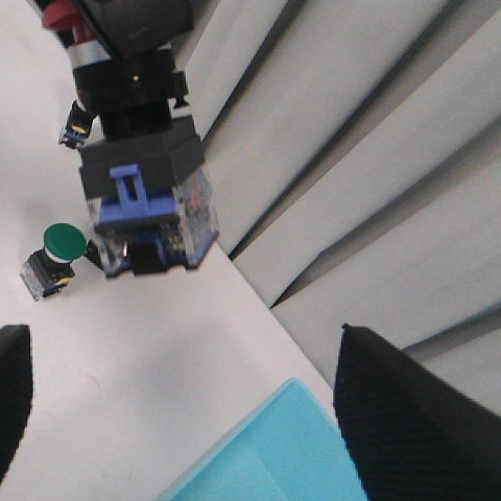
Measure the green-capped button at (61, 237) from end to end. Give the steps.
Actual size ≈ 3.8 cm
Endpoints: (50, 226), (80, 256)
Size in the image = √((80 − 50)² + (256 − 226)²) = 42 px
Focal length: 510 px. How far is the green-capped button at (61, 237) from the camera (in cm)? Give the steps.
Depth = focal length × actual size / size in the image = 510 × 3.8 / 42 = 46.1 cm
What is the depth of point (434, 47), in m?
0.452
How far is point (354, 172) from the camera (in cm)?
50.0
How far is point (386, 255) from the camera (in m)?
0.514
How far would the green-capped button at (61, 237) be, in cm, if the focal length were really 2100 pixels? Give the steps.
Depth = focal length × actual size / size in the image = 2100 × 3.8 / 42 = 190.0 cm
